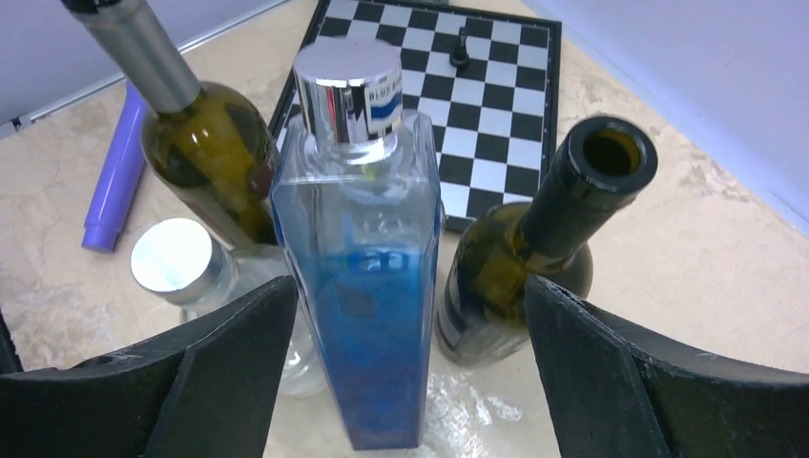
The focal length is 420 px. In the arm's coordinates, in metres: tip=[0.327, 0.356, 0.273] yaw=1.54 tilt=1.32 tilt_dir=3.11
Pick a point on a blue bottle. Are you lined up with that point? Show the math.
Blue bottle: at (368, 315)
Spot straight below the gripper: (406, 346)
Error right in the image ≈ -0.016 m
Error up in the image ≈ 0.007 m
Image right, in the arm's axes = (cos(yaw), sin(yaw)) = (cos(1.54), sin(1.54)) = (0.031, 1.000)
Image up, in the arm's axes = (-sin(yaw), cos(yaw)) = (-1.000, 0.031)
Move = error right × image right + error up × image up = -0.016 × (0.031, 1.000) + 0.007 × (-1.000, 0.031) = (-0.007, -0.016) m
Goal = tip + move = (0.327, 0.356) + (-0.007, -0.016) = (0.320, 0.340) m
Distance to move = √((-0.007)² + (-0.016)²) = 0.017 m
Lined up (within 0.02 m)? 0.017 < 0.02, so yes
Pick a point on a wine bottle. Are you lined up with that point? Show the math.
Wine bottle: at (520, 253)
Spot straight below the gripper: (406, 346)
Error right in the image ≈ 0.053 m
Error up in the image ≈ 0.037 m
Image right, in the arm's axes = (cos(yaw), sin(yaw)) = (cos(1.54), sin(1.54)) = (0.031, 1.000)
Image up, in the arm's axes = (-sin(yaw), cos(yaw)) = (-1.000, 0.031)
Move = error right × image right + error up × image up = 0.053 × (0.031, 1.000) + 0.037 × (-1.000, 0.031) = (-0.035, 0.054) m
Goal = tip + move = (0.327, 0.356) + (-0.035, 0.054) = (0.292, 0.410) m
Distance to move = √((-0.035)² + 0.054²) = 0.064 m
Lined up (within 0.02 m)? 0.064 ≥ 0.02, so no
